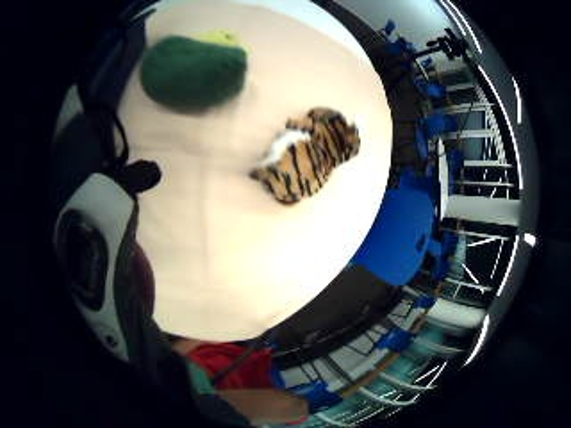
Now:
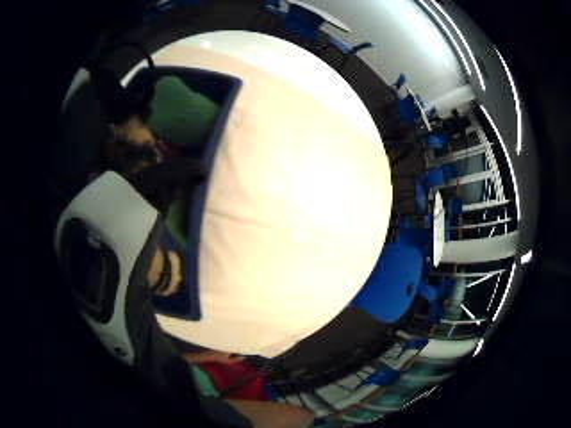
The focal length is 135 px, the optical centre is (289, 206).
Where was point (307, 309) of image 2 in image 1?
[289, 276]
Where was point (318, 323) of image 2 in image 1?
[309, 293]
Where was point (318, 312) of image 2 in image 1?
[306, 279]
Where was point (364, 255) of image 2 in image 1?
[363, 198]
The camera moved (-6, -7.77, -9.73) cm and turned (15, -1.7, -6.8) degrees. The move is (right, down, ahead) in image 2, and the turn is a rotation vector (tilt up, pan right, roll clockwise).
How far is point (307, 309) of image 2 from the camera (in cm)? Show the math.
In image 1: (289, 276)
Lens distortion: too large to triangulate
Estimated depth: about 29.0 cm
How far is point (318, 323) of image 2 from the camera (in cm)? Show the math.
In image 1: (309, 293)
Lens distortion: too large to triangulate
Estimated depth: about 30.5 cm
